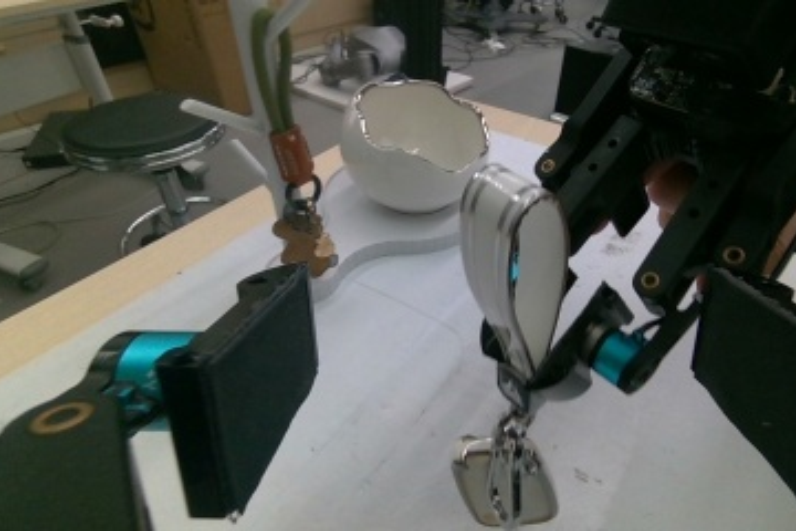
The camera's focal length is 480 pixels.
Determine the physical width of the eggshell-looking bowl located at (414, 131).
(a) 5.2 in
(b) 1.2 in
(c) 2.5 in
a
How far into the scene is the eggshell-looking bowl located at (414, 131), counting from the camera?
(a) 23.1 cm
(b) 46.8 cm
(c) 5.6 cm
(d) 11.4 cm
b
